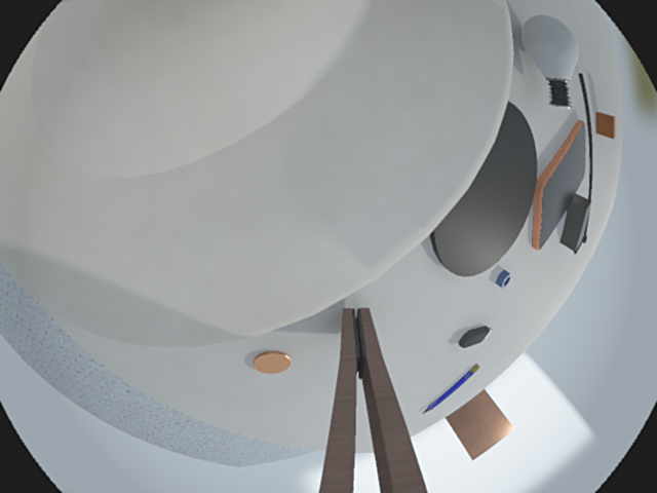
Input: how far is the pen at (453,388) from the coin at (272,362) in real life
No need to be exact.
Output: 28 centimetres
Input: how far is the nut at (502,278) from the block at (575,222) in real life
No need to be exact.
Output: 15 centimetres
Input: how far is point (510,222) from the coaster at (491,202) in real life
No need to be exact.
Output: 3 centimetres
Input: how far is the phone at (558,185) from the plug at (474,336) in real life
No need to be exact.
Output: 14 centimetres
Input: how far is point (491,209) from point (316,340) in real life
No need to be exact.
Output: 11 centimetres
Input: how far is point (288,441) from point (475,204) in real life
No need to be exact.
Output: 27 centimetres
